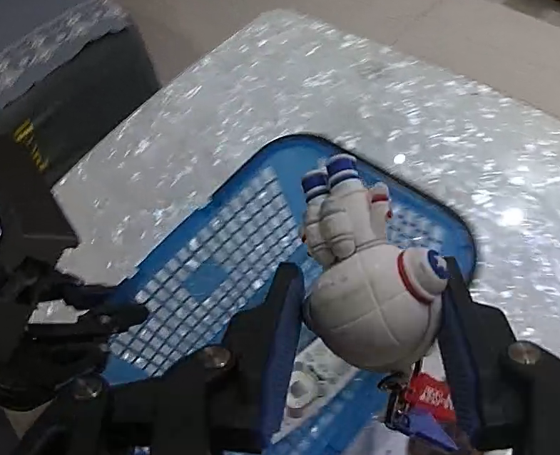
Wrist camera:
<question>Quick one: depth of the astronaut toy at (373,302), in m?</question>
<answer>0.103 meters</answer>
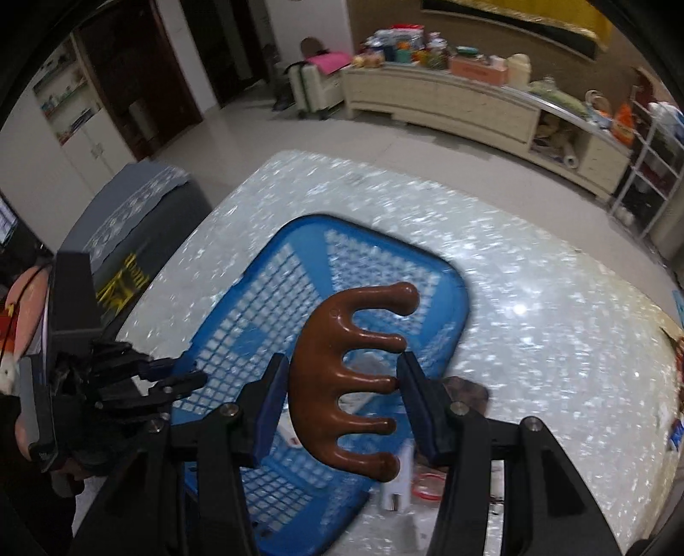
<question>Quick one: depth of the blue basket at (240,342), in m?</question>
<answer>0.235 meters</answer>
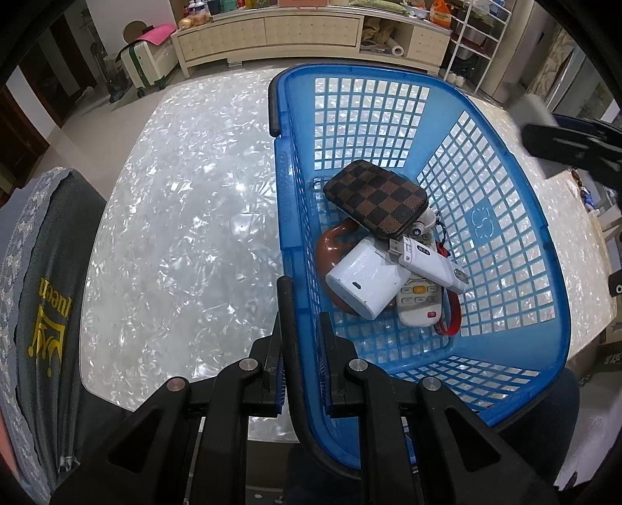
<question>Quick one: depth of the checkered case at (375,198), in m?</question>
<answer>0.213 meters</answer>
